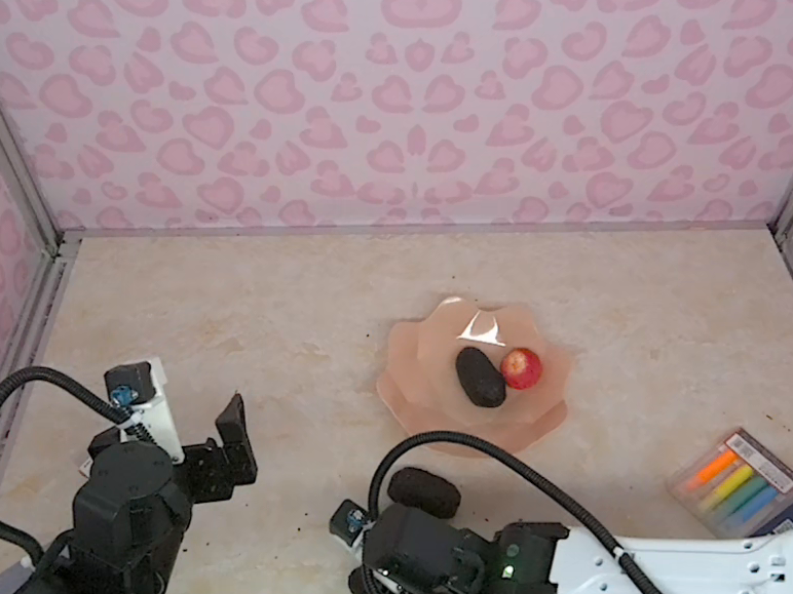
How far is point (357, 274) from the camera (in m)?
1.186
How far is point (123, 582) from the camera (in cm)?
53.9
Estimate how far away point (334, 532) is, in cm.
72.5
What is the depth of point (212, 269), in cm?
119.6
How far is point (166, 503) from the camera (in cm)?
53.9
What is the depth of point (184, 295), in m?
1.158
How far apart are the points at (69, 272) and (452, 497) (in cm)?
69.8
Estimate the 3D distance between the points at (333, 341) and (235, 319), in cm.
14.9
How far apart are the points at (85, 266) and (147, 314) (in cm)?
15.5
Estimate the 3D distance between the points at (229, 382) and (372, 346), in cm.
20.5
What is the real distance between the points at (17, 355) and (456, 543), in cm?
80.4
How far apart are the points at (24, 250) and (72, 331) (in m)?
0.188
